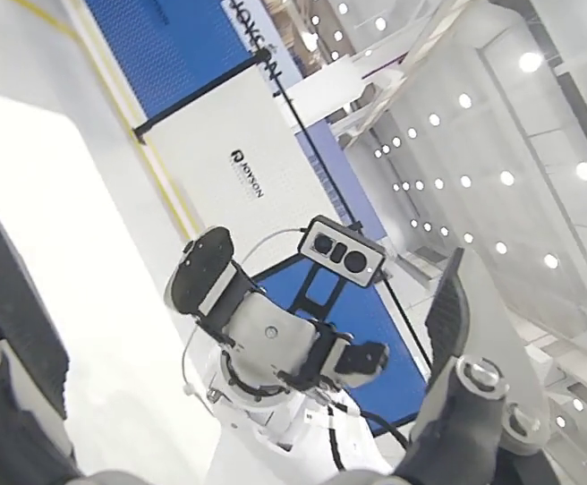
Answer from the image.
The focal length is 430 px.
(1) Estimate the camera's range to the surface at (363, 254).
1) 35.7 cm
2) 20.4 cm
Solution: 1
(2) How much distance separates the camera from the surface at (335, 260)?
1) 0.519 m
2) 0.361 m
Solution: 2
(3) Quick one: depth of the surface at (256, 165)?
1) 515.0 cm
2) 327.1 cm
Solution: 2
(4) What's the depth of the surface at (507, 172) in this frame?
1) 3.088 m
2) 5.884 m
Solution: 2
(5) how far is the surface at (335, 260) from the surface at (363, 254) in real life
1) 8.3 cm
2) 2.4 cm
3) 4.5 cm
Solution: 2
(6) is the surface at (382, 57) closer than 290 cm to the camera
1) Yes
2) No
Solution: 2
